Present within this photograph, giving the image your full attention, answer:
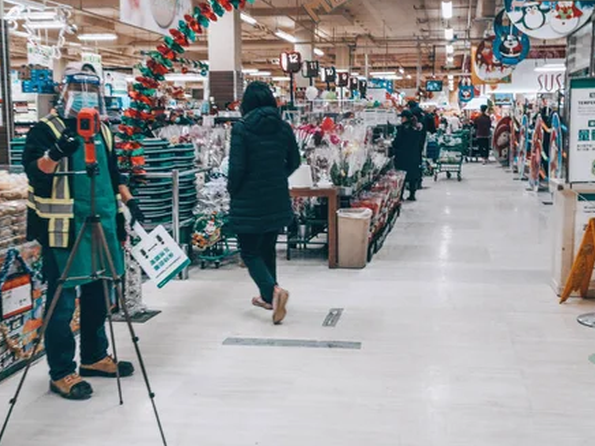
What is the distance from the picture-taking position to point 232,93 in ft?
55.1

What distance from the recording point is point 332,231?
20.4 feet

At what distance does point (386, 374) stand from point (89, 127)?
200 centimetres

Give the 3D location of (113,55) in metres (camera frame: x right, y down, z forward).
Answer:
(-7.95, -7.28, 29.40)

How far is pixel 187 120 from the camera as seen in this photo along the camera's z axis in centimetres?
902

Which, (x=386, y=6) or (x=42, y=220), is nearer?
(x=42, y=220)

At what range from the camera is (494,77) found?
17.6 m

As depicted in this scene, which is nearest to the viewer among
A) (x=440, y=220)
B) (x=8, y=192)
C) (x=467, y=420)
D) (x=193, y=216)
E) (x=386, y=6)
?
(x=467, y=420)

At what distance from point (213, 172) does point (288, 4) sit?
1508 cm

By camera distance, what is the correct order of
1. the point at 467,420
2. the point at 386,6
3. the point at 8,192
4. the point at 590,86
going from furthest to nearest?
the point at 386,6
the point at 590,86
the point at 8,192
the point at 467,420

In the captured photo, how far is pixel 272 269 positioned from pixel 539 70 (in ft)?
54.3

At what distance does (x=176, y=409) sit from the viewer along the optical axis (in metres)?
3.31

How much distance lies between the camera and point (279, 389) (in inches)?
139

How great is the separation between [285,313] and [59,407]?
1749 mm

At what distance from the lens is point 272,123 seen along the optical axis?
15.1ft

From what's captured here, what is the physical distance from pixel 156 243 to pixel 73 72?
130 cm

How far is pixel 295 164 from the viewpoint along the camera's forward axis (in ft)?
15.8

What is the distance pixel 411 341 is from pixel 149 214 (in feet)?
8.75

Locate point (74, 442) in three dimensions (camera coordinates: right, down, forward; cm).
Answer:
(-96, 95, 299)

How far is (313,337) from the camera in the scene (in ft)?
14.2

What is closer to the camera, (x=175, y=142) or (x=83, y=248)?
(x=83, y=248)

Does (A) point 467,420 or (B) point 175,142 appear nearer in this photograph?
(A) point 467,420

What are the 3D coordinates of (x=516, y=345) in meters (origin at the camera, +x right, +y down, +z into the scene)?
(1.33, 0.74, 4.11)
